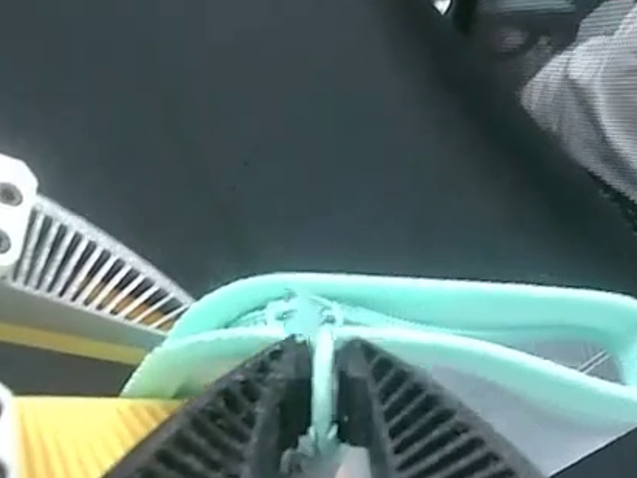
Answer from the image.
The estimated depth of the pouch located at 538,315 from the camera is 17.0 centimetres.
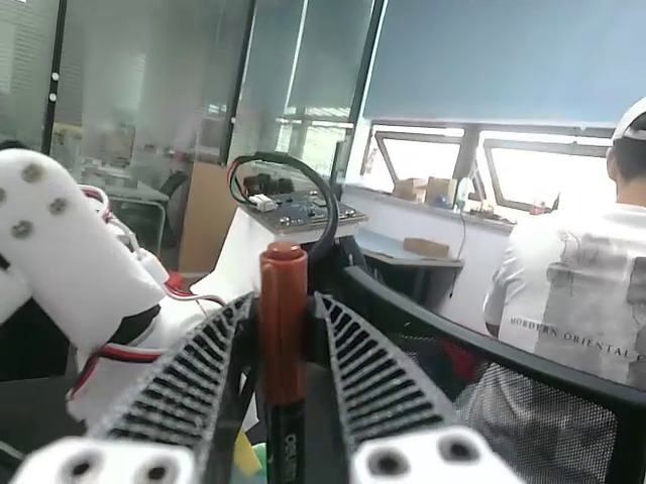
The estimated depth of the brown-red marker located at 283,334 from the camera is 12.5 centimetres.
